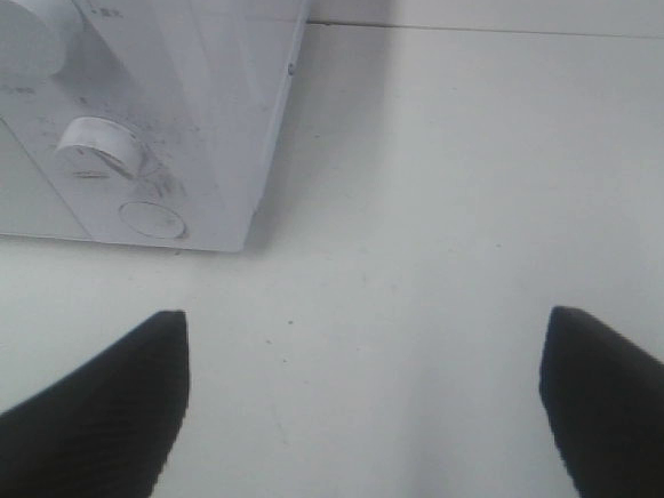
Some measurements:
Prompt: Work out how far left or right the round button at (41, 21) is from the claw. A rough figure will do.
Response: Left 11cm.

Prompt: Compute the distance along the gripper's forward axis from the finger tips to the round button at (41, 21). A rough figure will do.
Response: About 10cm.

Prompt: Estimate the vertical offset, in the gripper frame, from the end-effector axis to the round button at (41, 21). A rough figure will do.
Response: Up 6cm.

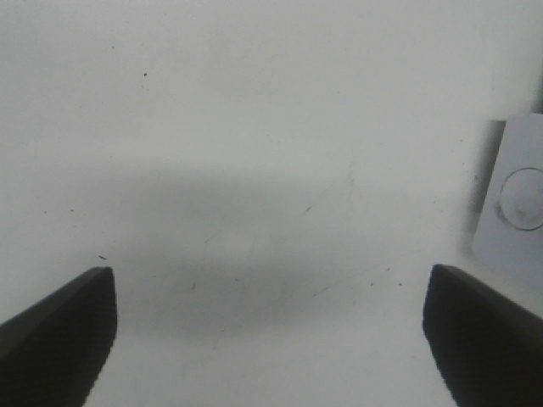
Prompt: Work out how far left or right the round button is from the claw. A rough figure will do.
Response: Right 15cm.

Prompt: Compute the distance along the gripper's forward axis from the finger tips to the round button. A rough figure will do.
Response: About 13cm.

